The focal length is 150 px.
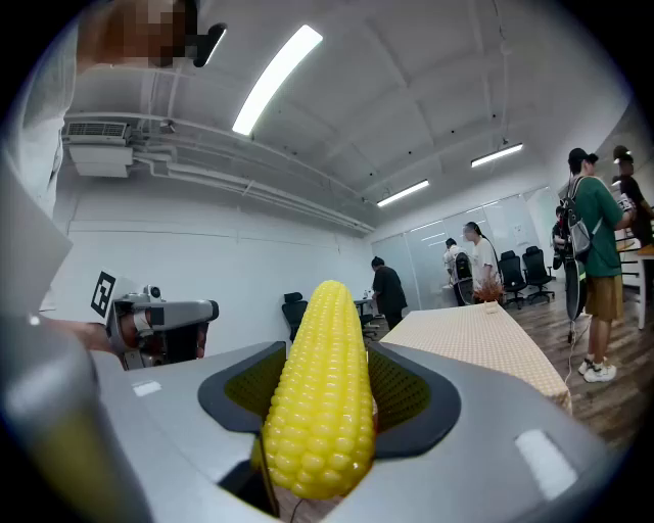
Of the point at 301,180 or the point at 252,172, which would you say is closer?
the point at 252,172

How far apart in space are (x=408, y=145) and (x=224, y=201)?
373.6 centimetres

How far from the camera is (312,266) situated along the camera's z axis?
3138mm

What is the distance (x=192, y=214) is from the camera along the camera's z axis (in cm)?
175.5

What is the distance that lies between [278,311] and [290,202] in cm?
184.7

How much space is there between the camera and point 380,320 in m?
4.149

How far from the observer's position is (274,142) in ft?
7.370

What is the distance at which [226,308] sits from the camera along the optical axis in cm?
184.6

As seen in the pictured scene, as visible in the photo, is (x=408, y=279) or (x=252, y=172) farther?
(x=408, y=279)

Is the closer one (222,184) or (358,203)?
(222,184)

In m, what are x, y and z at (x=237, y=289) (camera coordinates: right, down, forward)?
(-1.277, 0.379, 2.021)

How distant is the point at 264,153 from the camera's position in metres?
2.299

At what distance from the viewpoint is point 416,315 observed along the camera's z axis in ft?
4.135

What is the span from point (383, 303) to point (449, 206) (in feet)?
10.443

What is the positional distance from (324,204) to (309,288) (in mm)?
2131

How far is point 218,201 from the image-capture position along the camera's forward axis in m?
2.059

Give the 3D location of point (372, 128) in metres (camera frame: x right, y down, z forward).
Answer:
(0.818, -2.418, 2.185)

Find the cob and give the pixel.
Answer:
(319,389)
